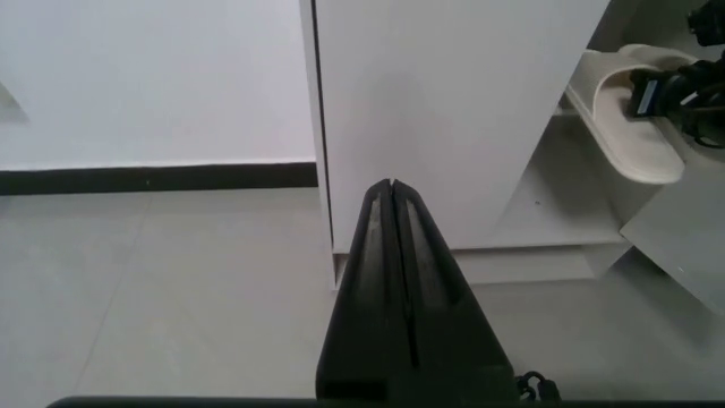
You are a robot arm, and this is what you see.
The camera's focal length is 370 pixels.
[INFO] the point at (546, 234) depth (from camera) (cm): 51.8
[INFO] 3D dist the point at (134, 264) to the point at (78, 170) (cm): 20.3
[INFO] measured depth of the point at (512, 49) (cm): 28.9
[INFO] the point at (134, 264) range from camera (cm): 62.1
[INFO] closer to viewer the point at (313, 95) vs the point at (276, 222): point at (313, 95)
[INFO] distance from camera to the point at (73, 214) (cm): 67.3
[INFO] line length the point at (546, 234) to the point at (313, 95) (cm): 39.3
